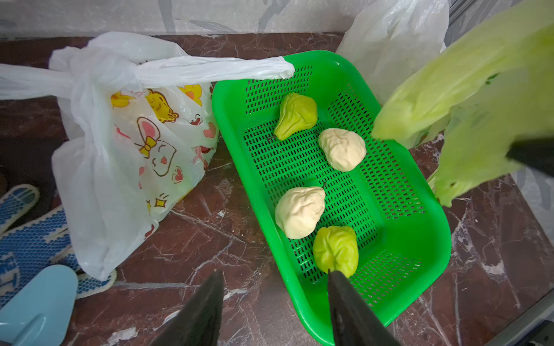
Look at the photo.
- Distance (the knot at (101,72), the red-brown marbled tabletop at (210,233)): 22.5 cm
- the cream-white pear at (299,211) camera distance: 28.1 cm
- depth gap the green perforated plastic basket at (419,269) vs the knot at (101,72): 9.5 cm
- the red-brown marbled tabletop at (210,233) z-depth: 30.6 cm
